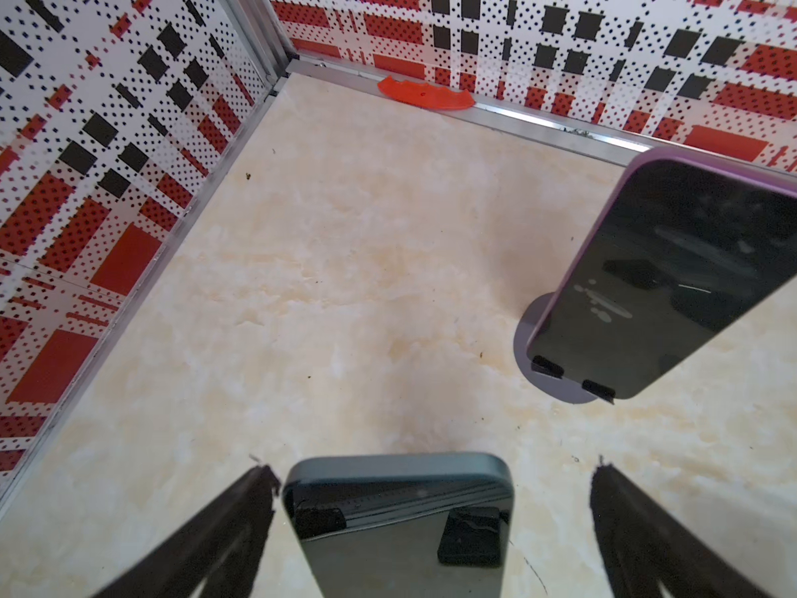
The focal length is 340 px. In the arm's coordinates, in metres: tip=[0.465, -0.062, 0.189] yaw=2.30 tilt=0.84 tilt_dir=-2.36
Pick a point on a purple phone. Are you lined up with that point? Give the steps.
Purple phone: at (686, 279)
Spot straight below the gripper: (428, 489)
Offset right in the picture ~ 0.109 m
Offset up in the picture ~ 0.071 m
Picture right, in the arm's axes = (cos(yaw), sin(yaw)) = (cos(2.30), sin(2.30)) = (-0.666, 0.746)
Picture up, in the arm's axes = (-sin(yaw), cos(yaw)) = (-0.746, -0.666)
Move = offset right * picture right + offset up * picture up = 0.109 * (-0.666, 0.746) + 0.071 * (-0.746, -0.666) = (-0.126, 0.034) m
Goal = tip + move = (0.465, -0.062) + (-0.126, 0.034) = (0.339, -0.028) m
Distance to move = sqrt((-0.126)**2 + 0.034**2) = 0.131 m
Lined up (within 0.02 m)? 0.131 >= 0.02, so no
